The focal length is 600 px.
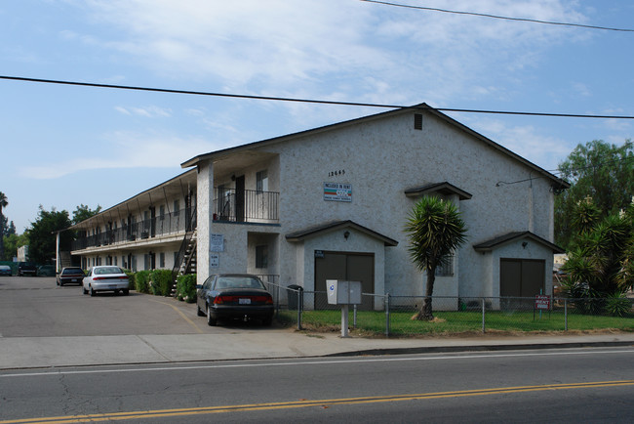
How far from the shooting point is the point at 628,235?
82.4 ft

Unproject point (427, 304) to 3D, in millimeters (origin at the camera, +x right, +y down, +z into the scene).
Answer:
(3709, 3089, 20047)

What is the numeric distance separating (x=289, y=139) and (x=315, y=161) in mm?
1513

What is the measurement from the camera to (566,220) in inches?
1807

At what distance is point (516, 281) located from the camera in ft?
87.1

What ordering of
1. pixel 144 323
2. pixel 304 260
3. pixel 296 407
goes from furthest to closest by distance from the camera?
pixel 304 260
pixel 144 323
pixel 296 407

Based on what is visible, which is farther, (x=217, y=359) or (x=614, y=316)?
(x=614, y=316)

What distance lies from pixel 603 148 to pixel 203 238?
36905mm

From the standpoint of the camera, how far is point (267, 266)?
23.9 metres

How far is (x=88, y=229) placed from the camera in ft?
221

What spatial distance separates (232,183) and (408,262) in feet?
30.0

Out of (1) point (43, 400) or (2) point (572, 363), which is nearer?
(1) point (43, 400)

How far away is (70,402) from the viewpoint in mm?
7766

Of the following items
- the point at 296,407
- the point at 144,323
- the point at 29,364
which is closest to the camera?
the point at 296,407

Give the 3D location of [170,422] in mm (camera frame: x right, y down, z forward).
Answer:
(-1680, 2406, 6848)

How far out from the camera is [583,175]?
46.8 metres

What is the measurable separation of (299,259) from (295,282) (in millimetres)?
954

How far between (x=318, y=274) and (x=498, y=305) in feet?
28.6

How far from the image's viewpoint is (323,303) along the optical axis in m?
22.5

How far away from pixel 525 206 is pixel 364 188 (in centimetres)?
872

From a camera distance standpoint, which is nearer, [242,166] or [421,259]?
[421,259]

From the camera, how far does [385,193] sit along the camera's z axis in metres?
25.0

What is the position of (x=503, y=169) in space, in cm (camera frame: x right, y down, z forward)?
(873, -198, 2797)
